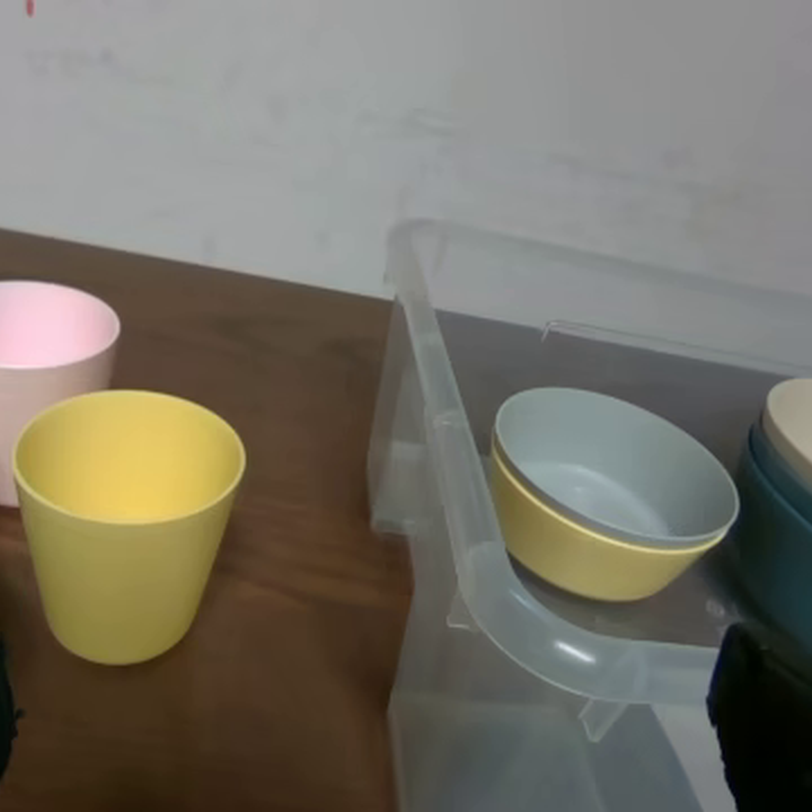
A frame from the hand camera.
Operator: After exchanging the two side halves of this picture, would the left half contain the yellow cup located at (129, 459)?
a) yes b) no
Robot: b
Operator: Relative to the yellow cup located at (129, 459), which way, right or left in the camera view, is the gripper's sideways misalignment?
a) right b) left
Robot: a
